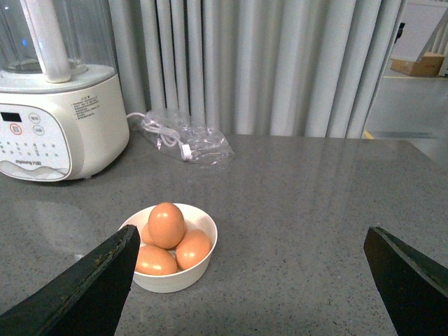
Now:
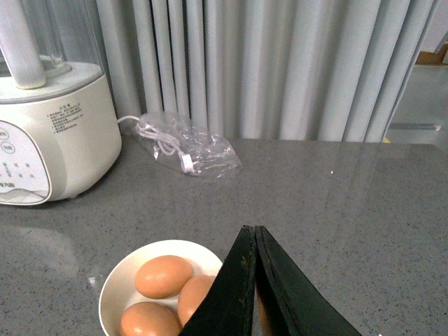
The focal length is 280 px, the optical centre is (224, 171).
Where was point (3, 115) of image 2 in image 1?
[37, 102]
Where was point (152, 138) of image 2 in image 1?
[156, 132]
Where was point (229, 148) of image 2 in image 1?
[223, 139]
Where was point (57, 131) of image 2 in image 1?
[78, 118]
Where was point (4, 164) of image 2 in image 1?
[34, 144]
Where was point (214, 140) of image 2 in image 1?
[210, 132]
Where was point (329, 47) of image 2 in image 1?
[312, 53]
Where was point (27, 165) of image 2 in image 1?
[53, 145]
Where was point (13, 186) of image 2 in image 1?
[40, 164]
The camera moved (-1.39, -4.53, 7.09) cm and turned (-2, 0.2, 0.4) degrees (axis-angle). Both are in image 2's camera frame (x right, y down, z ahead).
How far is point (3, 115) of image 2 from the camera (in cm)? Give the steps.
Same point in image 1: (37, 102)
Lens distortion: small
Corrected for the turn = (37, 102) rotated by (2, -0.2, -0.4) degrees = (33, 93)
Shift in x = 33 - 3 = 30 px
Pixels from centre = 33 - 224 = -191 px
Depth = (focal length * move right - pixels from centre * move ahead) / shift = (280 * (-1.39) - (-191) * 7.09) / 30 = (-389.2 - (-1354.19)) / 30 = 964.99 / 30 = 32.2 cm
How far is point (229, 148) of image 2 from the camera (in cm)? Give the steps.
Same point in image 1: (223, 139)
Lens distortion: small
Corrected for the turn = (223, 139) rotated by (2, -0.2, -0.4) degrees = (222, 129)
Shift in y = 129 - 148 = -19 px
Pixels from centre = 129 - 171 = -42 px
Depth = (focal length * move down - pixels from centre * move ahead) / shift = (280 * (-4.53) - (-42) * 7.09) / (-19) = (-1268.4 - (-297.78)) / (-19) = -970.62 / (-19) = 51.1 cm
